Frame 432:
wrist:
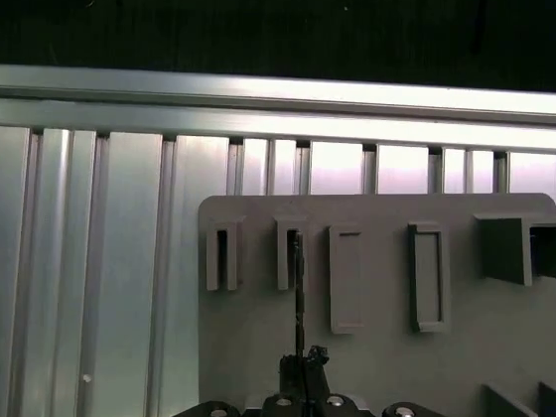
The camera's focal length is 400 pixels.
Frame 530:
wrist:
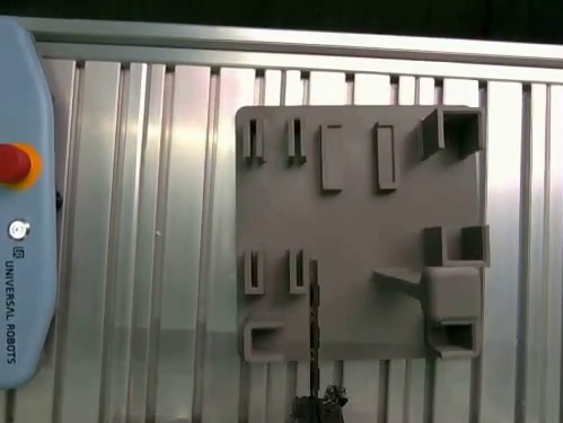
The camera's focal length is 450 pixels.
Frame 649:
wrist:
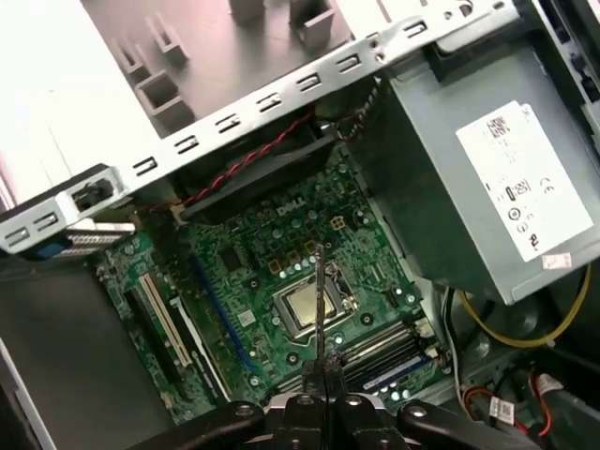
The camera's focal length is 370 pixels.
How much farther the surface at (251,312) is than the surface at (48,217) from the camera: 15.6cm.
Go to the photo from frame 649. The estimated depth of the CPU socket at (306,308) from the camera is 32.6cm.
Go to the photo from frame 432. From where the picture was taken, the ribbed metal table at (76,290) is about 22.5cm away.
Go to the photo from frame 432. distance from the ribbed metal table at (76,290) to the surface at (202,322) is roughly 7.5cm
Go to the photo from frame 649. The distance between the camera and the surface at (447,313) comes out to 32.7cm.
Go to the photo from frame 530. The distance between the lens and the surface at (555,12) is 125.1cm.
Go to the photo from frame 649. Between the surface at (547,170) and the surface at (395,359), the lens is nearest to the surface at (547,170).
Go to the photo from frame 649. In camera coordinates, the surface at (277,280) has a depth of 33.2cm.
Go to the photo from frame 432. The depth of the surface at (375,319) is 22.3cm.
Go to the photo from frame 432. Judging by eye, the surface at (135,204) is 22.8cm from the camera.
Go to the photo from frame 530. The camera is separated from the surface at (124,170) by 38.8cm.
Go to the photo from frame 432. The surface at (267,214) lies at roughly 22.4cm from the camera.
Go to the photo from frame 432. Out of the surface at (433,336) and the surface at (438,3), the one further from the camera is the surface at (438,3).
